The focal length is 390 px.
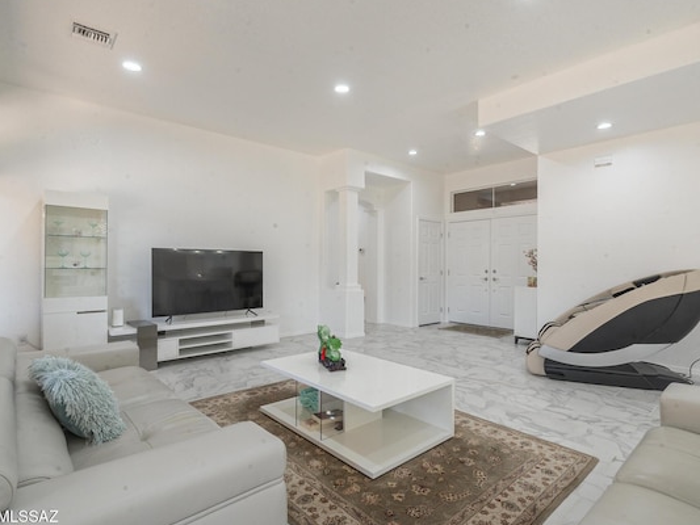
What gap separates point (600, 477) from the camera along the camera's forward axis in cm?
197

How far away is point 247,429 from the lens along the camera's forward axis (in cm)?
123

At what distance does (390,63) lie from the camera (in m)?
3.15

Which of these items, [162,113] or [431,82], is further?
[162,113]

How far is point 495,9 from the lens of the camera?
2442 millimetres

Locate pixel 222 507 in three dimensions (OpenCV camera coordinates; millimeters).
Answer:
(-336, 651, 1038)

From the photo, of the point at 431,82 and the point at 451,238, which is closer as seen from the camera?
the point at 431,82

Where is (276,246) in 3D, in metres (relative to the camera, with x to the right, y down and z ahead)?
(-1.04, -0.23, 5.57)

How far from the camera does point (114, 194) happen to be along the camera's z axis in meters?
4.30

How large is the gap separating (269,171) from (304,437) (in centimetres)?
397

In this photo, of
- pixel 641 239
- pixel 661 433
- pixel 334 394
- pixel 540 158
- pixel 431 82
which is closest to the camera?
pixel 661 433

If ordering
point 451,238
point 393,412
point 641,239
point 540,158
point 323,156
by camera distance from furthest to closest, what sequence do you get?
point 451,238 > point 323,156 > point 540,158 > point 641,239 > point 393,412

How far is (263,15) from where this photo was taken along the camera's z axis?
2579 mm

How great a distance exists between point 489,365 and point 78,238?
4430 millimetres

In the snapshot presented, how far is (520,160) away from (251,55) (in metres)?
4.63

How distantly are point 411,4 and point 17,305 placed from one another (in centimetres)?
431

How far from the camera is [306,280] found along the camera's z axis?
19.4ft

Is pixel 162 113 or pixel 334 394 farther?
pixel 162 113

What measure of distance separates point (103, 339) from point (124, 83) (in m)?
2.42

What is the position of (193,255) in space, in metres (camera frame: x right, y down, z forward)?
(-1.79, -0.08, 4.50)

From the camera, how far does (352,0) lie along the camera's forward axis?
7.89ft

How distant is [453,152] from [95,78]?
4.41 meters

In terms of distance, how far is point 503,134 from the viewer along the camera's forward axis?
13.3ft
